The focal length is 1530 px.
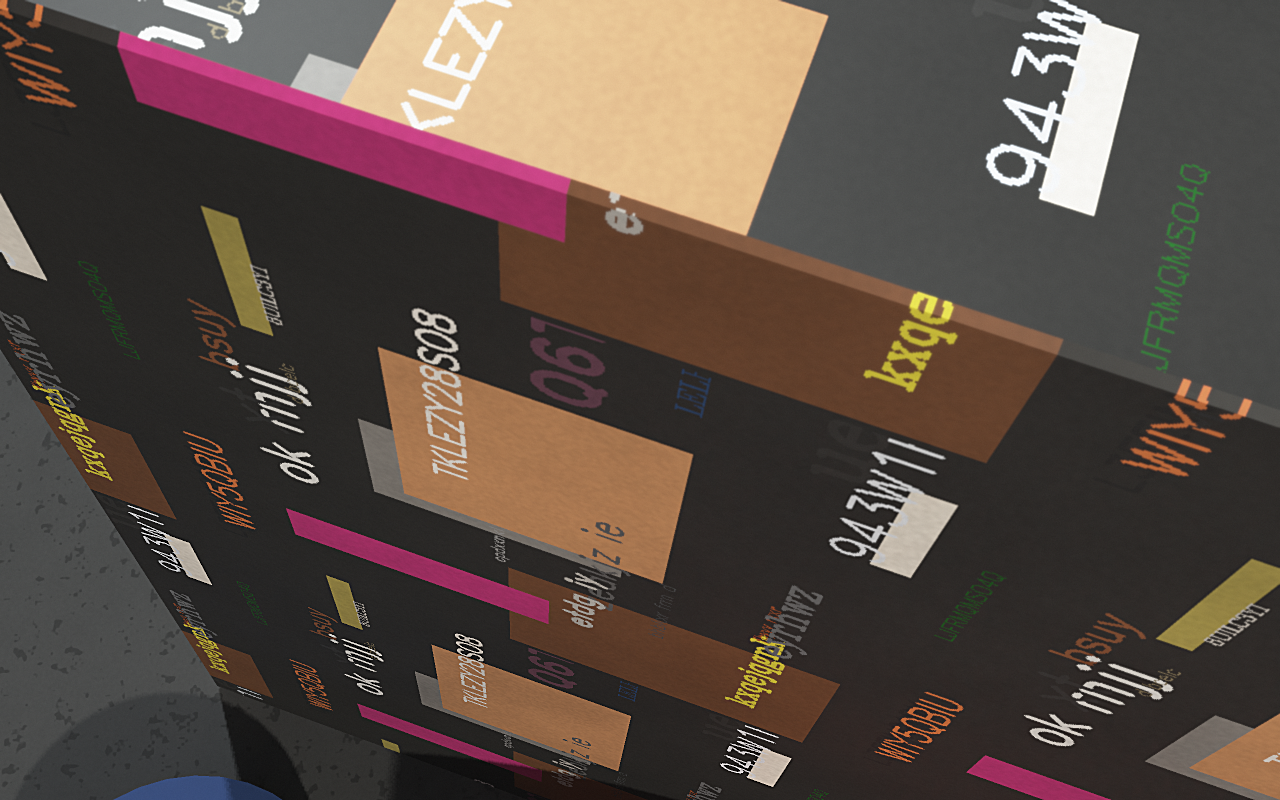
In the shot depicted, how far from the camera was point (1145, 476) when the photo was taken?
0.369ft

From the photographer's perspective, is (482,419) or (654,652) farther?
(654,652)

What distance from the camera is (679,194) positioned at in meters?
0.105

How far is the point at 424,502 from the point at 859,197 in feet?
0.253

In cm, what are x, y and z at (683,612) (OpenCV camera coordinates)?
(0.5, 2.4, 17.0)

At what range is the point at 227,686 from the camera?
289 mm

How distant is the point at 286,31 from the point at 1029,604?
0.081 m

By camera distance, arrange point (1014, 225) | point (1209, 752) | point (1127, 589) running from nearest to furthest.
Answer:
point (1014, 225)
point (1127, 589)
point (1209, 752)

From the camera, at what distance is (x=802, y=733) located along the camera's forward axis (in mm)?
194

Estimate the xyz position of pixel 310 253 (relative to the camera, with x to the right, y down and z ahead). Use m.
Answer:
(-0.027, -0.012, 0.126)

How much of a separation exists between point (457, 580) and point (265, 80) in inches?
3.60

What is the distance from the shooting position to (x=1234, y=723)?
0.146 metres

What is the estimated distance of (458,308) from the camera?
0.413ft

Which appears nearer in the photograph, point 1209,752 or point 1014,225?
point 1014,225

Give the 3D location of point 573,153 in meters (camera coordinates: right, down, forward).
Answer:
(-0.005, -0.017, 0.106)

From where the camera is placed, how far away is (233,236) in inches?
5.05

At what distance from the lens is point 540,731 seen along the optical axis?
0.238m

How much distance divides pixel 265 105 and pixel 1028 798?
0.128m

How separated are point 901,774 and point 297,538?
8.3 centimetres

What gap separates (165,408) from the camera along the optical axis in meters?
0.170

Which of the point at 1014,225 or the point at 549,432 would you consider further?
the point at 549,432

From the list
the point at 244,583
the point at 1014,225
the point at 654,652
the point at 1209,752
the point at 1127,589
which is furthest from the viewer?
the point at 244,583

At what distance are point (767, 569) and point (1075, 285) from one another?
2.20 inches
